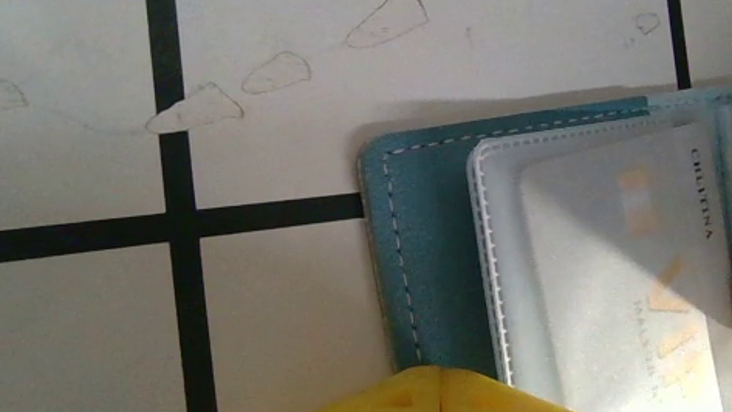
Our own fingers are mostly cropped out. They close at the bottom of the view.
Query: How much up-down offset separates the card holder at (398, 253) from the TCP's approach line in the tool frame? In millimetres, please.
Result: 19 millimetres up
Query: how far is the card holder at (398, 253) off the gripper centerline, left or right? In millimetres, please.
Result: 6 millimetres to the left
